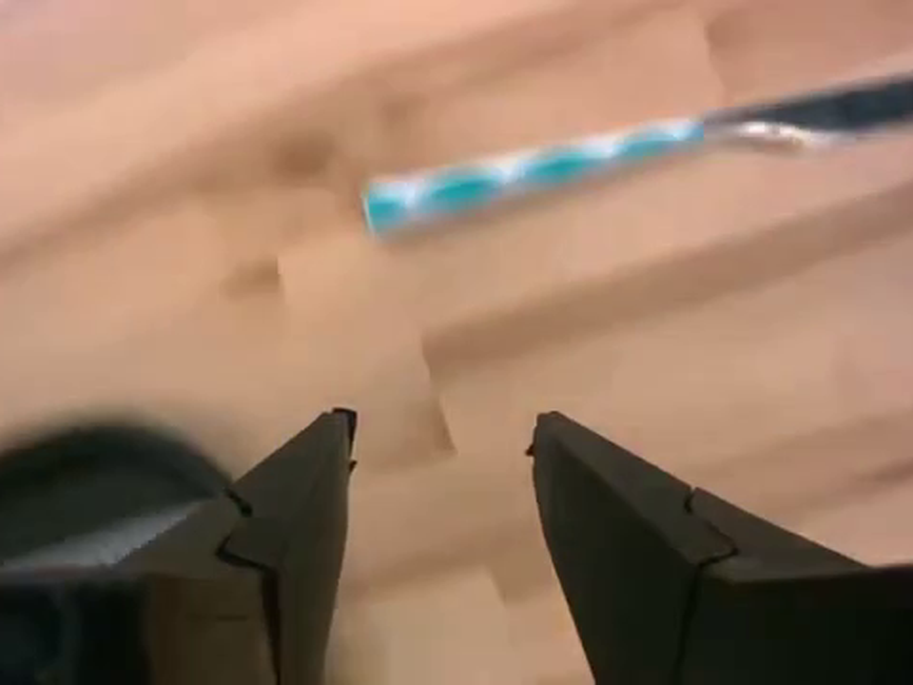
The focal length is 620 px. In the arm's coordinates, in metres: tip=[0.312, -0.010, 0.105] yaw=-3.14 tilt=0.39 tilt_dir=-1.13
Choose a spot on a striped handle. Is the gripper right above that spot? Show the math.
Striped handle: pixel (406, 200)
Spot straight below the gripper: (483, 390)
Error right in the image ≈ -0.029 m
Error up in the image ≈ 0.070 m
Image right, in the arm's axes = (cos(yaw), sin(yaw)) = (cos(-3.14), sin(-3.14)) = (-1.000, -0.002)
Image up, in the arm's axes = (-sin(yaw), cos(yaw)) = (0.002, -1.000)
Move = error right * image right + error up * image up = -0.029 * (-1.000, -0.002) + 0.070 * (0.002, -1.000) = (0.029, -0.070) m
Goal = tip + move = (0.312, -0.010) + (0.029, -0.070) = (0.341, -0.080) m
Length of the move = sqrt(0.029^2 + (-0.070)^2) = 0.076 m
Lined up (within 0.02 m)? 0.076 >= 0.02, so no
